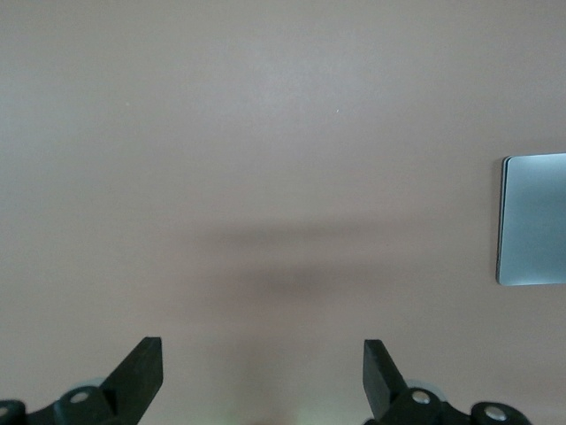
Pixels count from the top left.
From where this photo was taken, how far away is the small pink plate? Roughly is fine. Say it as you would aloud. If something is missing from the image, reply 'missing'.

missing

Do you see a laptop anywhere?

Yes.

